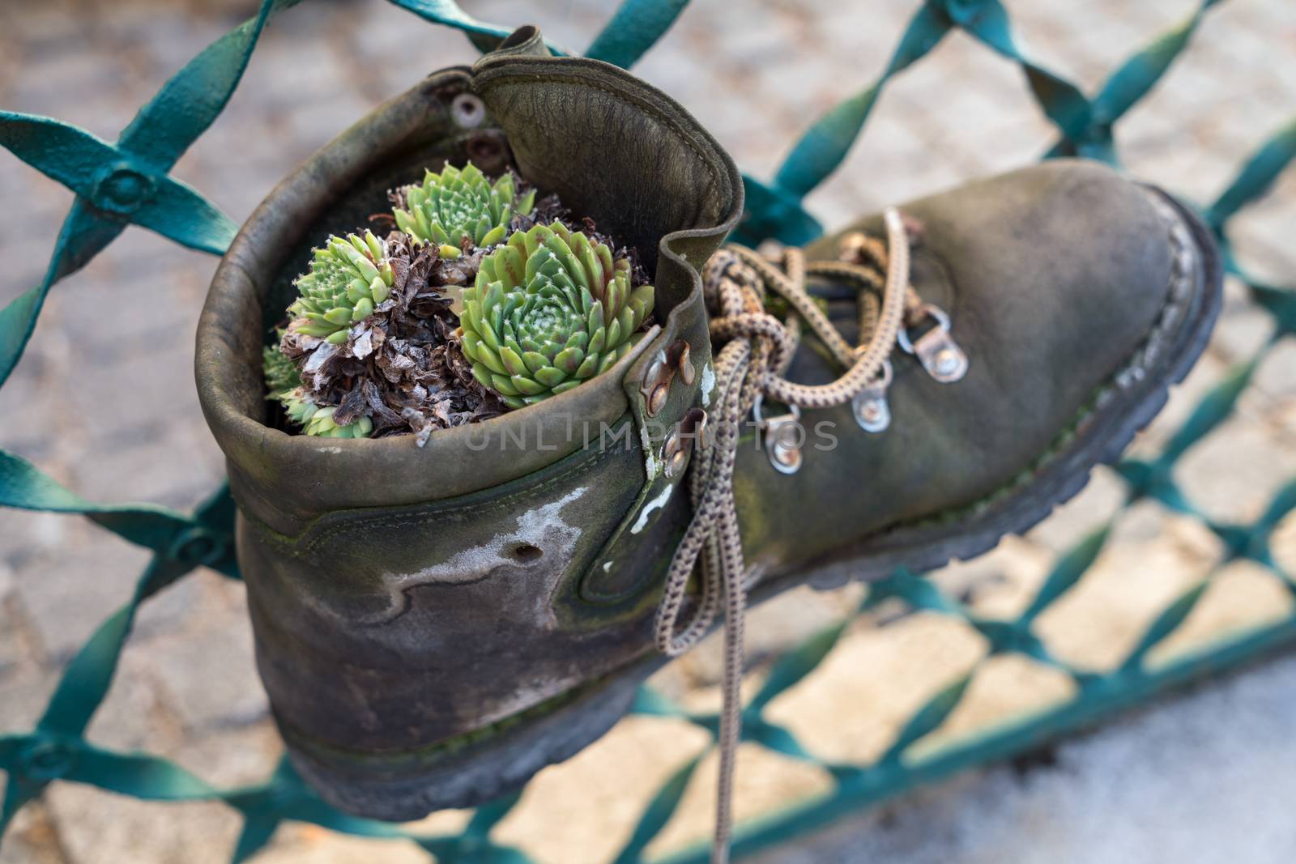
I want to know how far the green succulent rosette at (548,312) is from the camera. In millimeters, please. Depth: 395mm.
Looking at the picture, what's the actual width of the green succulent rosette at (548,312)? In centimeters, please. It's about 4.1cm across.
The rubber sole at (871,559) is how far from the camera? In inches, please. 20.9in from the camera.
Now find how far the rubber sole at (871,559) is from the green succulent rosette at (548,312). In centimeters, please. Estimated: 17.4cm.
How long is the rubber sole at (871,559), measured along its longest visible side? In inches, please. close to 11.3in
